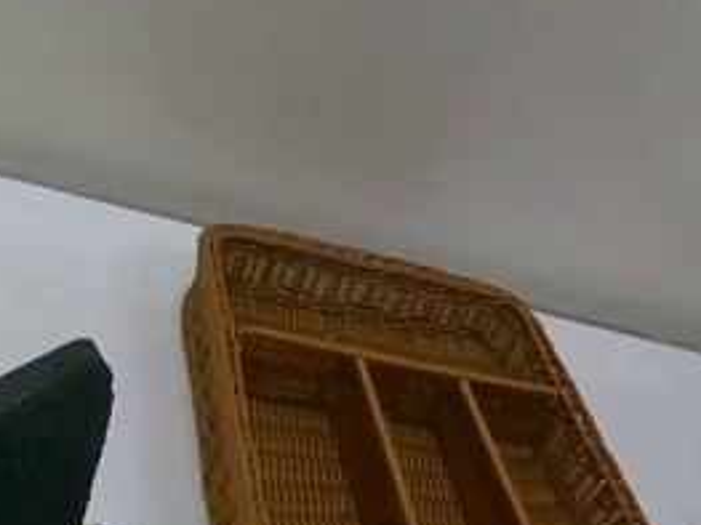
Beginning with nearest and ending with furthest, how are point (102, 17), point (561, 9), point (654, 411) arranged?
point (102, 17)
point (561, 9)
point (654, 411)

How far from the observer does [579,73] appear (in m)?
0.896

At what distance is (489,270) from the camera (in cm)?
101.7

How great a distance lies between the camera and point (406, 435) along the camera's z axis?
2.470ft

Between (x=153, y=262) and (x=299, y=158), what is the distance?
0.166 metres

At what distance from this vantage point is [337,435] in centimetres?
71.5

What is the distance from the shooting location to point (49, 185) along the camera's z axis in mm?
868

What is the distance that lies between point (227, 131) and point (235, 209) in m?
0.077

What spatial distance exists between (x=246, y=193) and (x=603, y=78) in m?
0.327

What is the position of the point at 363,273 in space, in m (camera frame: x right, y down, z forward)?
(0.012, 0.008, 0.833)

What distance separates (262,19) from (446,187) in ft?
0.778

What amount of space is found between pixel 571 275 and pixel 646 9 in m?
0.290

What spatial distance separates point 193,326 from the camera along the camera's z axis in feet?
2.374

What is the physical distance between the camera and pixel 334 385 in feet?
2.388

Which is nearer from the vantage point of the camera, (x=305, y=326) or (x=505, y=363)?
(x=305, y=326)

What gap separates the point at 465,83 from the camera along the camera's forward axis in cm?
88.3

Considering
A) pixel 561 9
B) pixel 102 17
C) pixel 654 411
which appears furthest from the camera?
pixel 654 411

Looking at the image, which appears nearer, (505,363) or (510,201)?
(505,363)

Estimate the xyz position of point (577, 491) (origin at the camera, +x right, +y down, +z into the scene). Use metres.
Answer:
(0.164, 0.165, 0.750)

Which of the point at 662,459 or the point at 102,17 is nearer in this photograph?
the point at 102,17

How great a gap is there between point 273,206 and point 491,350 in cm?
22.7

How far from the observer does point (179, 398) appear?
69.7 cm

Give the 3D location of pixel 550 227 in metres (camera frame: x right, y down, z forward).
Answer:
(0.194, -0.034, 1.001)
